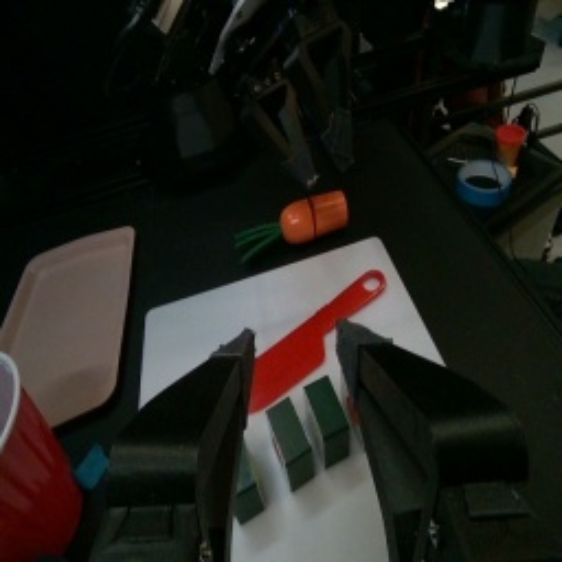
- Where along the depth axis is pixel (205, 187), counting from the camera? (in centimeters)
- Around 48.8 centimeters.
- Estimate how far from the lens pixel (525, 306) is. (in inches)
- Around 12.2 inches.
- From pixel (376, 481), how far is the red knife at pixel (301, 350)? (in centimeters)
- Around 20.3 centimeters.
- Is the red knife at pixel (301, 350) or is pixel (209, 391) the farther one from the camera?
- The red knife at pixel (301, 350).
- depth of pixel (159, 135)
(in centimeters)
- Around 49.4 centimeters.
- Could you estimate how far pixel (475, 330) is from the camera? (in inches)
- Around 11.9 inches.
